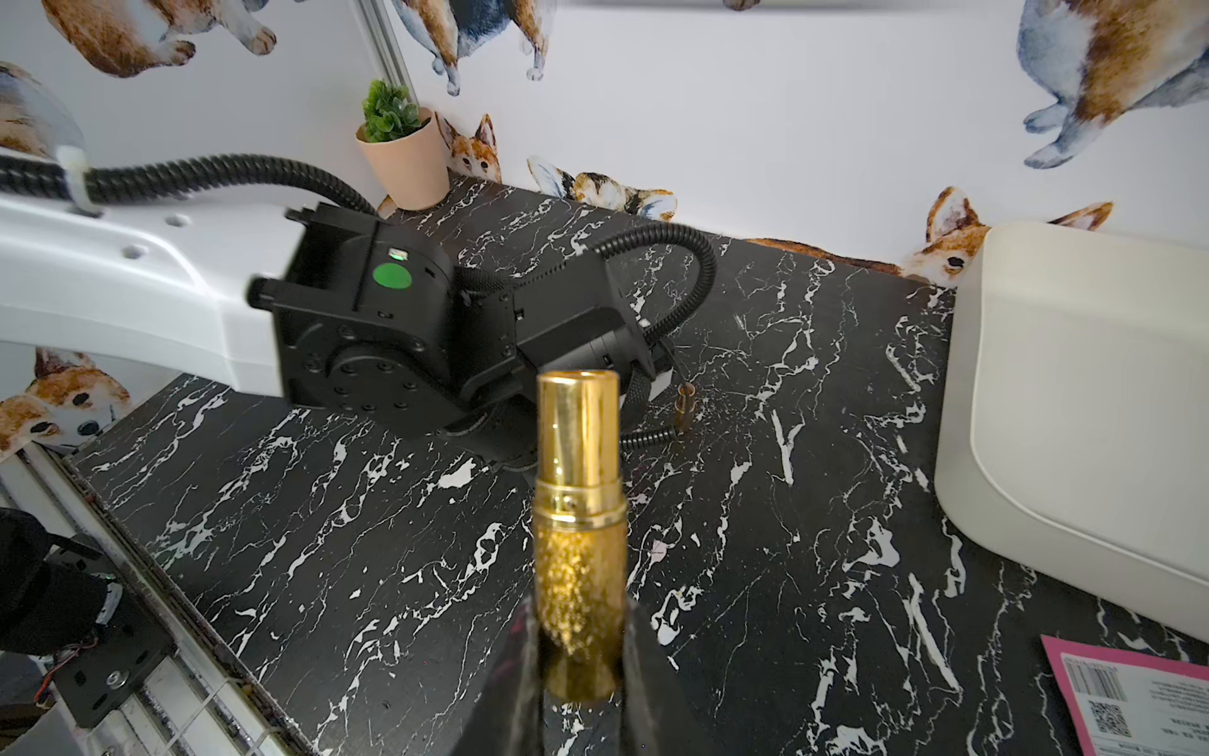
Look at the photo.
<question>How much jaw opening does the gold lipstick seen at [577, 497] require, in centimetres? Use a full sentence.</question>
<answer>To fit around the gold lipstick seen at [577, 497], the fingers should spread 1.8cm.</answer>
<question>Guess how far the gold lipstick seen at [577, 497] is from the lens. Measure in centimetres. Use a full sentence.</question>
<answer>Looking through the camera, the gold lipstick seen at [577, 497] is about 7.9cm away.</answer>
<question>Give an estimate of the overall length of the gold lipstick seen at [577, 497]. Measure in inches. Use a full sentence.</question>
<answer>At full length, the gold lipstick seen at [577, 497] measures close to 2.3in.</answer>
